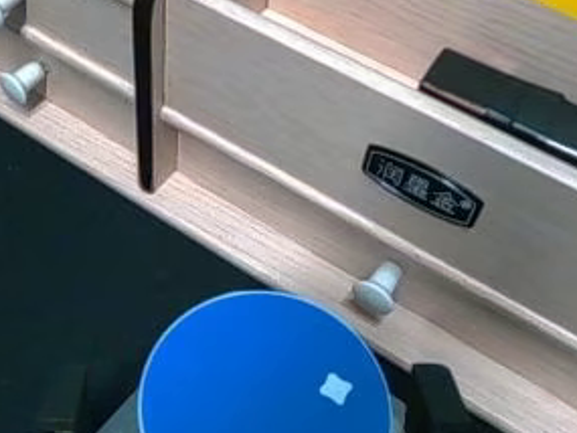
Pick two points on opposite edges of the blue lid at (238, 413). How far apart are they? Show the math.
Real size ~ 5.2 cm
Edge pixels: (138, 413), (389, 413)
Apparent size = 389 - 138 = 251 px
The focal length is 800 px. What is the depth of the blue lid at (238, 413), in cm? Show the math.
Distance from the camera = focal length * real size / apparent size = 800 * 5.2 / 251 = 16.6 cm
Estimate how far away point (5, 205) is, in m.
0.263
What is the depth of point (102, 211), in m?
0.263
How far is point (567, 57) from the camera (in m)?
0.210
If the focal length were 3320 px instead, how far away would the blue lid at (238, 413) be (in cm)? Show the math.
Distance from the camera = focal length * real size / apparent size = 3320 * 5.2 / 251 = 68.8 cm
